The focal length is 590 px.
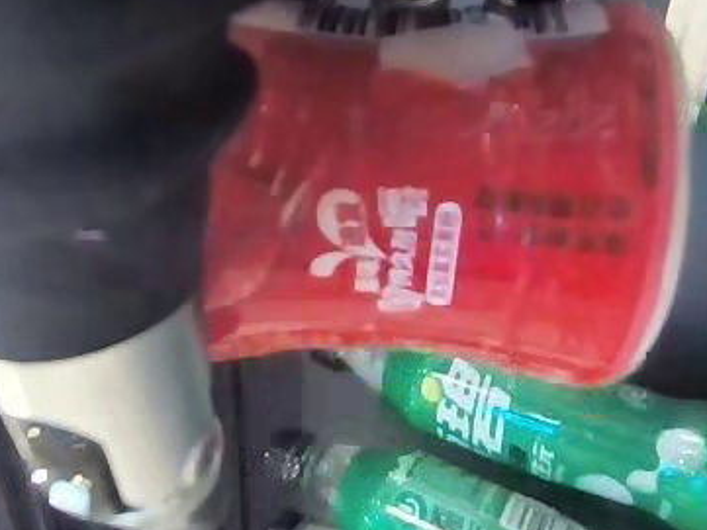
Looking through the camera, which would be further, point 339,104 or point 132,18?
point 339,104

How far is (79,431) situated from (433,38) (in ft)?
0.224

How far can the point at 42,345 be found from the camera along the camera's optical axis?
58mm

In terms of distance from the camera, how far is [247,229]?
79 mm

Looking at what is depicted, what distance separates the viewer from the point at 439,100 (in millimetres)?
82

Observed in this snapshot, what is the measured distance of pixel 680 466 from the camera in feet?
0.833

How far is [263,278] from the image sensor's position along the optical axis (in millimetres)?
83

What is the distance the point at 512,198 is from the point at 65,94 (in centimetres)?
6.1

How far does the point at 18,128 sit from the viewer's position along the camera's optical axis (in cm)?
4.4

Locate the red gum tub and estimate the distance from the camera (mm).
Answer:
[453,216], 86 mm

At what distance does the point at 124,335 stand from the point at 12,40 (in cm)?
3.2

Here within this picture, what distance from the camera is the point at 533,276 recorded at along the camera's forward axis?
0.288ft

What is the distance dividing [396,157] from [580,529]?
242 mm

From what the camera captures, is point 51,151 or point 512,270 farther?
point 512,270

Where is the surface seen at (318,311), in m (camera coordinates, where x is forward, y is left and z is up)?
(0.088, 0.005, -0.007)

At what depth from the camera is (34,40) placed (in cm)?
4.0

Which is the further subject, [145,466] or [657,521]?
[657,521]

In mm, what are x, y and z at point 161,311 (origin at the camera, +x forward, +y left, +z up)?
(62, 20, -5)
